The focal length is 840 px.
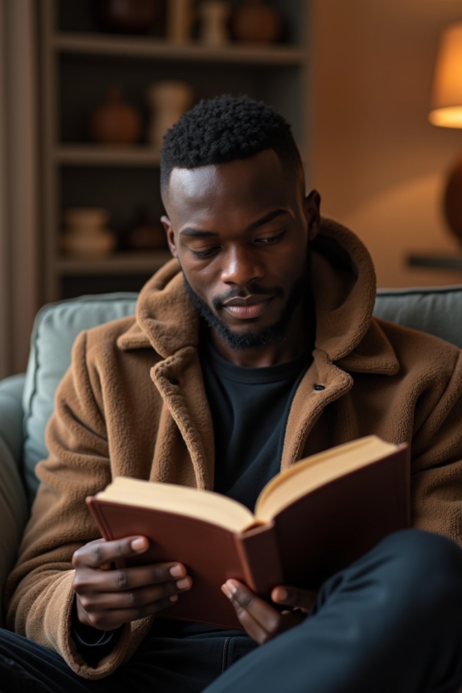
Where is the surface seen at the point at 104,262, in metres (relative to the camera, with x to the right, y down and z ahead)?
(-0.43, -0.28, 2.84)

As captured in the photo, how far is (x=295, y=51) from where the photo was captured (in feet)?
9.56

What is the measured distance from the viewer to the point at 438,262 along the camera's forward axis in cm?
293

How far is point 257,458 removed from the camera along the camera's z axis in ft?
4.01

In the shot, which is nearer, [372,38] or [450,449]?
[450,449]

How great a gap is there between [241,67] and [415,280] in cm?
109

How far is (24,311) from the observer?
2.68 metres

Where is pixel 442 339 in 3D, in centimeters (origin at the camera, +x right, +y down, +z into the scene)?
(36, -1, 144)

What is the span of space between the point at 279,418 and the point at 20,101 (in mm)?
1767

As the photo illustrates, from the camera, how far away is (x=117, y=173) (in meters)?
3.12

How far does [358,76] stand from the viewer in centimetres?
329

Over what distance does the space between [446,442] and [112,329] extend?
0.55 m

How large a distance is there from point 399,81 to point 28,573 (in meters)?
2.70

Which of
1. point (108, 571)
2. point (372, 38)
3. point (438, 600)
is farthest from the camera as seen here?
point (372, 38)

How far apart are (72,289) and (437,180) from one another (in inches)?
61.0

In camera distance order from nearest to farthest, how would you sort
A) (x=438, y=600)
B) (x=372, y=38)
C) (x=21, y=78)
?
(x=438, y=600) → (x=21, y=78) → (x=372, y=38)

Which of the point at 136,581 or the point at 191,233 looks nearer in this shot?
the point at 136,581

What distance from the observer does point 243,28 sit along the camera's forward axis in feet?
9.60

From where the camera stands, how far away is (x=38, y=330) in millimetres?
1622

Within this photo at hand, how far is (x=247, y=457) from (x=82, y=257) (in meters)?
1.74

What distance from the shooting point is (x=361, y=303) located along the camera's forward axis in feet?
4.12

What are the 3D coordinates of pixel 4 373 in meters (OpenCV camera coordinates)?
(-0.73, 0.09, 2.73)

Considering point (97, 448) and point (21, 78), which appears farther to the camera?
point (21, 78)
